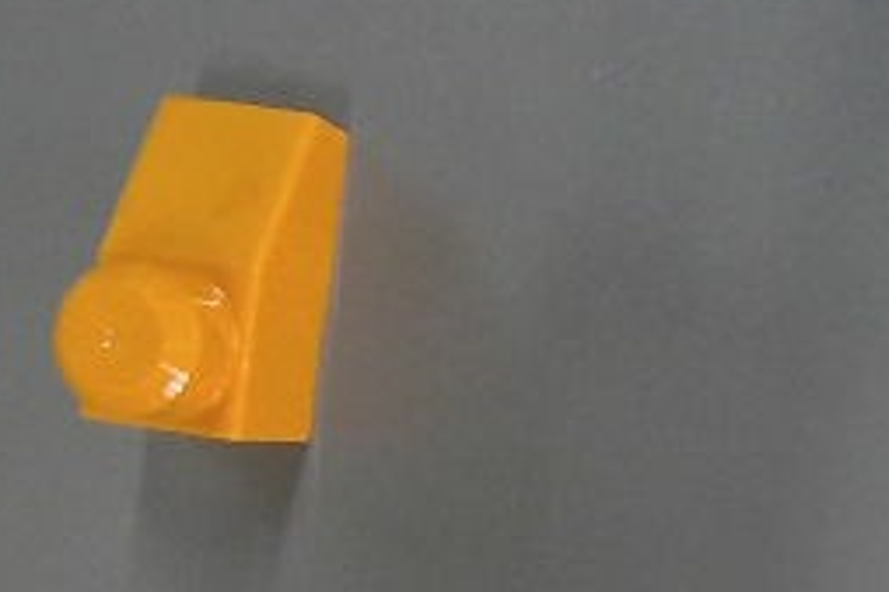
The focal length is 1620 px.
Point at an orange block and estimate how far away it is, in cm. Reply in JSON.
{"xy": [194, 324], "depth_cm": 28.1}
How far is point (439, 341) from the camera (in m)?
0.32
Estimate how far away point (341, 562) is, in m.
0.33
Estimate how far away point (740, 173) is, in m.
0.32
